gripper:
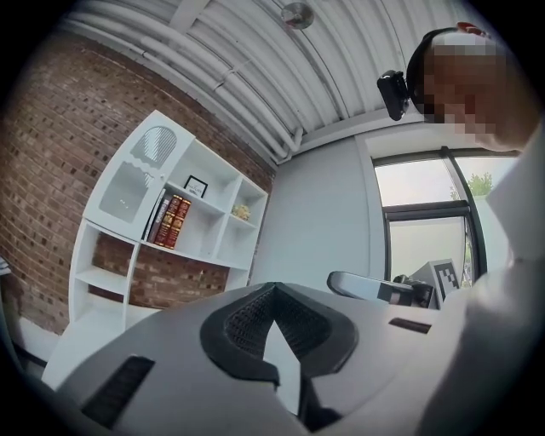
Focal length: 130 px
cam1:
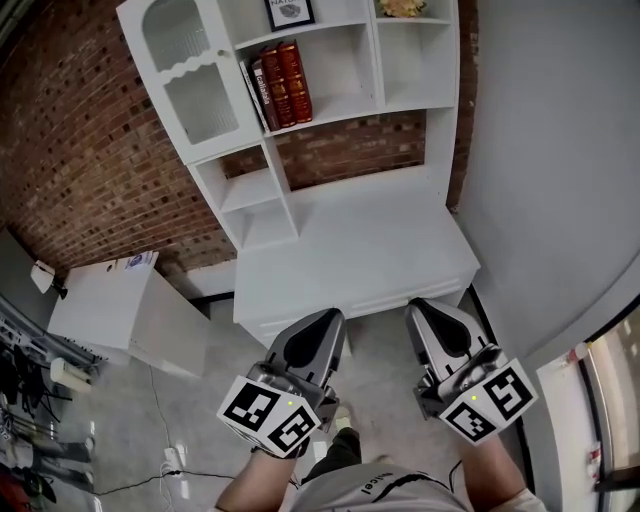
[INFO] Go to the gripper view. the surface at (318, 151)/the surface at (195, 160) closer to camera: the surface at (195, 160)
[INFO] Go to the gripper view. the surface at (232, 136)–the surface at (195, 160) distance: 630 mm
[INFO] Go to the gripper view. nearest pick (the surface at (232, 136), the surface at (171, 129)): the surface at (171, 129)
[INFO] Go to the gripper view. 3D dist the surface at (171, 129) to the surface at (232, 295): 888 mm
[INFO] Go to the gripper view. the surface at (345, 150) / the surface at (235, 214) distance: 1260 mm
